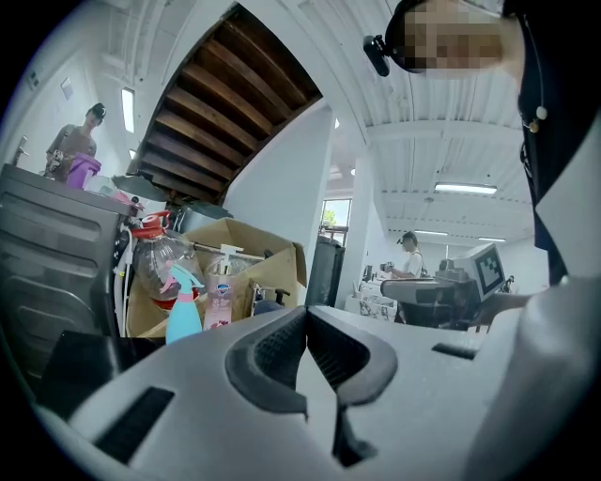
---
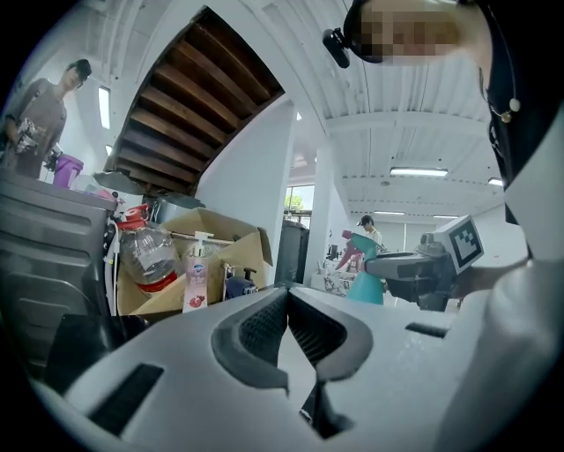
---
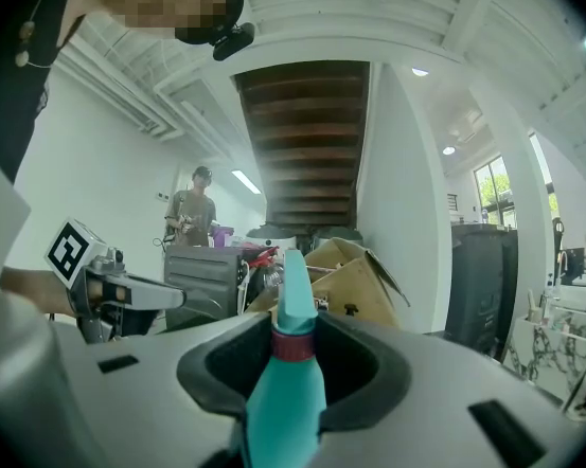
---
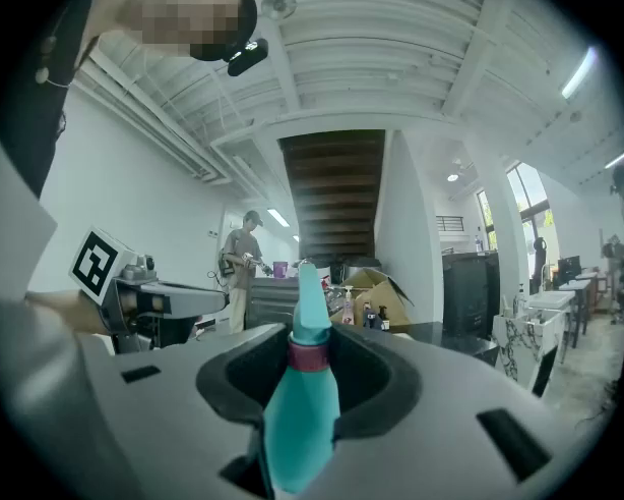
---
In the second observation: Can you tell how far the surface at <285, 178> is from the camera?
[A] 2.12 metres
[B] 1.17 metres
B
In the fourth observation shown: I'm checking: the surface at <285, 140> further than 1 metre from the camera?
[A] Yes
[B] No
A
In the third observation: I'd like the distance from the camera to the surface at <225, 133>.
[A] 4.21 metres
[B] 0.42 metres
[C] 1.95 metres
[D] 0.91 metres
C
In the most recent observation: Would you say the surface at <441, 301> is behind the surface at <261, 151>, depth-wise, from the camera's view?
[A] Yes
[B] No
B
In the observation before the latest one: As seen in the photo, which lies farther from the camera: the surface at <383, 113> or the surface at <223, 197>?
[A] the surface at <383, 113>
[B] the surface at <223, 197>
B
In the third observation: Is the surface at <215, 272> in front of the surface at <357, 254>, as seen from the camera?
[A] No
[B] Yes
A
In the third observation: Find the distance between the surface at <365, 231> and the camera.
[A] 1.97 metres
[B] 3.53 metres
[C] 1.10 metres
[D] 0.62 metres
A
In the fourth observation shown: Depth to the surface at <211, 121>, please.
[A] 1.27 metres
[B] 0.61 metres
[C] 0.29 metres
A
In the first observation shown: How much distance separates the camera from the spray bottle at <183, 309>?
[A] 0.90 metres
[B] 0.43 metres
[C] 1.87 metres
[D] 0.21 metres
D
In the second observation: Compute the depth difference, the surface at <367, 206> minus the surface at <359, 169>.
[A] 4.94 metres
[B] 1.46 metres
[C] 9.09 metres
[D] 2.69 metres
B
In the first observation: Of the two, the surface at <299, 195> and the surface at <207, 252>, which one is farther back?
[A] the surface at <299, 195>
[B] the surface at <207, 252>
A
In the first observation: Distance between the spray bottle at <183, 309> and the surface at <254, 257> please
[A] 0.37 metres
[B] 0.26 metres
A
